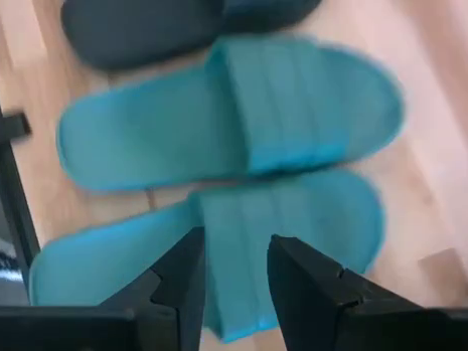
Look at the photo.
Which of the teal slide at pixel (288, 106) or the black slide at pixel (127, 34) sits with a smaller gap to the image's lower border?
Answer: The teal slide
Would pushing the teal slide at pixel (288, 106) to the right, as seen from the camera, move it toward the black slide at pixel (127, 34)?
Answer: No
